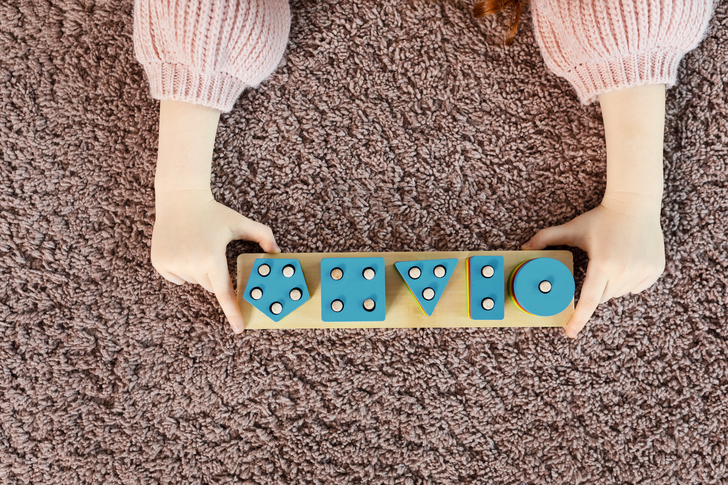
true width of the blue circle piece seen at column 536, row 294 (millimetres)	50
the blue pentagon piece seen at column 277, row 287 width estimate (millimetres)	55
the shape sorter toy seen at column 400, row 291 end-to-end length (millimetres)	298
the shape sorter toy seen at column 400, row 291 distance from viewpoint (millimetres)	540
